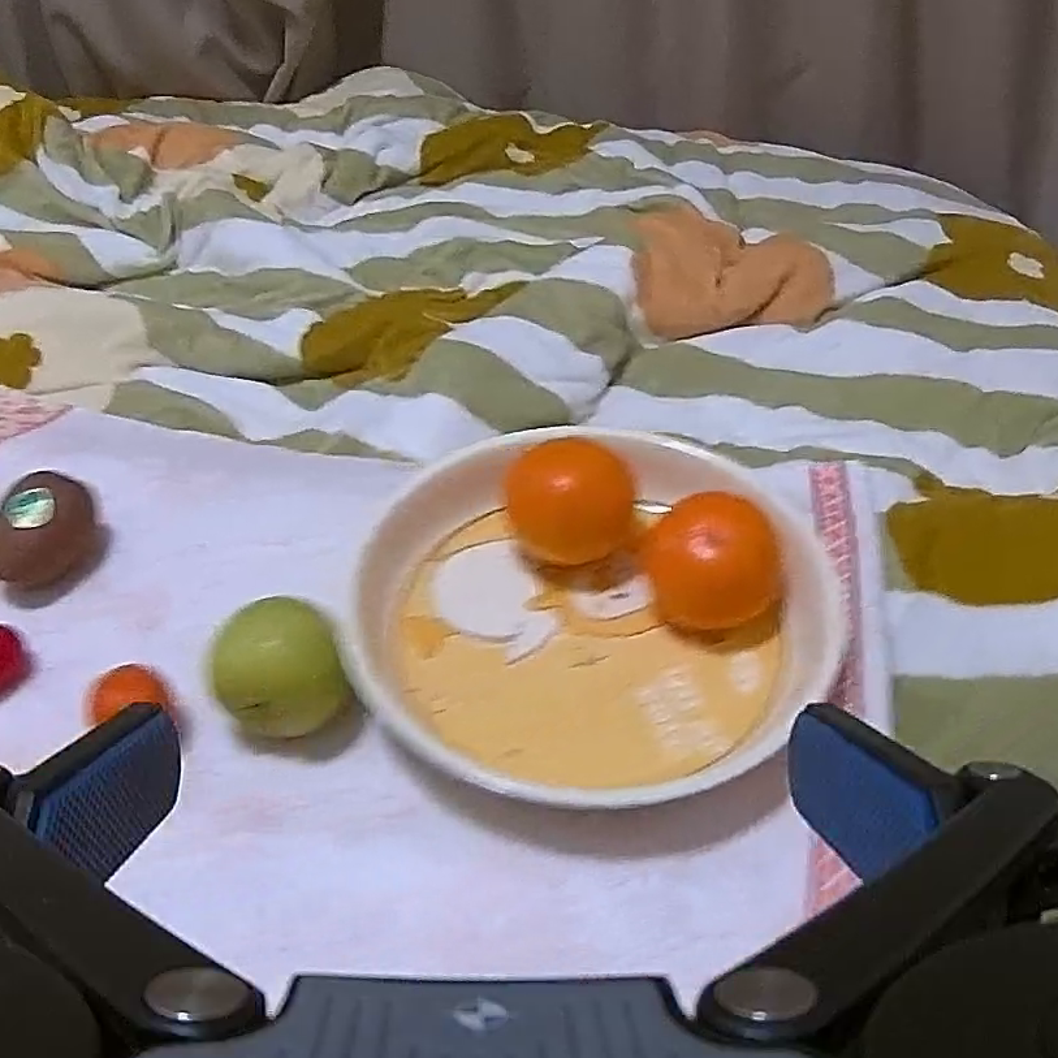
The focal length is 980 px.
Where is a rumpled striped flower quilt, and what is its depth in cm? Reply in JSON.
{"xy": [465, 257], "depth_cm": 101.0}
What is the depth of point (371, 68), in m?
1.467
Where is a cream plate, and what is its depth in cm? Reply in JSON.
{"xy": [823, 582], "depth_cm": 37.6}
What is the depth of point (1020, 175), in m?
1.280
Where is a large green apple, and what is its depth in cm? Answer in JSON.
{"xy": [279, 666], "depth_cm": 34.6}
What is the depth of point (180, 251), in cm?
106.7
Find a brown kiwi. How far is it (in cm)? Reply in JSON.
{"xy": [44, 530], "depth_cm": 41.6}
